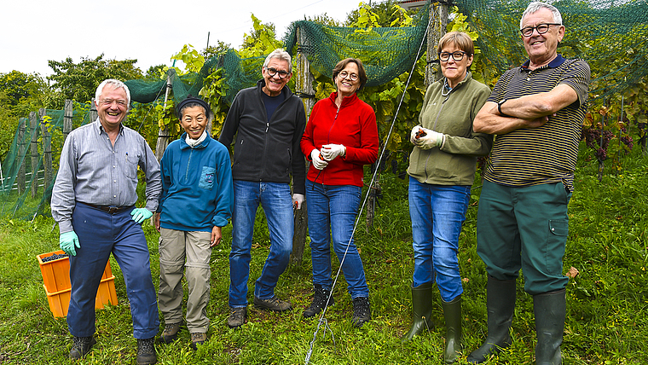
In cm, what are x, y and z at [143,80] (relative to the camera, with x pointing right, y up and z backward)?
(-310, 175, -696)

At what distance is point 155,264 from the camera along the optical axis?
13.5 ft

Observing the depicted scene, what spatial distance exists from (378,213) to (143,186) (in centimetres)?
471

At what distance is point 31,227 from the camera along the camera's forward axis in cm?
605

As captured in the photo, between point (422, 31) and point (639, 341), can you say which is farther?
point (422, 31)

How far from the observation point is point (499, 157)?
217 centimetres

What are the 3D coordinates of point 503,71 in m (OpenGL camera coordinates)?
(1.26, 0.78, -2.85)

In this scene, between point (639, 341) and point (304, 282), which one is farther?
point (304, 282)

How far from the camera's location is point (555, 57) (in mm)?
2031

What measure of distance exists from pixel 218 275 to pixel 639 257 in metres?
3.57

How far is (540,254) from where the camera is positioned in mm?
2018

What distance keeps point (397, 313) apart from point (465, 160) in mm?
1263

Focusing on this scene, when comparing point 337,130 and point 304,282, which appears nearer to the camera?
point 337,130

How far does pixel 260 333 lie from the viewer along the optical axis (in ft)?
9.14

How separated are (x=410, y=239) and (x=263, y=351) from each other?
2323 millimetres

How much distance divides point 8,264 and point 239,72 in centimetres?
332

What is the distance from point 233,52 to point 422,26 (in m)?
2.39

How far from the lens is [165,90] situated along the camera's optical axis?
19.8 ft

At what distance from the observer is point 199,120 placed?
2689mm

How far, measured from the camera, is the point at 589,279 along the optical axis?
2986 millimetres

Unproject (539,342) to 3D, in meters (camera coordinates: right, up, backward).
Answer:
(1.12, -0.83, -2.10)

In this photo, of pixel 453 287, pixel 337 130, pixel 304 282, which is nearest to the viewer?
pixel 453 287

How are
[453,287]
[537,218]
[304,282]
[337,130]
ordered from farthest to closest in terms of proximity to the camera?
[304,282] → [337,130] → [453,287] → [537,218]
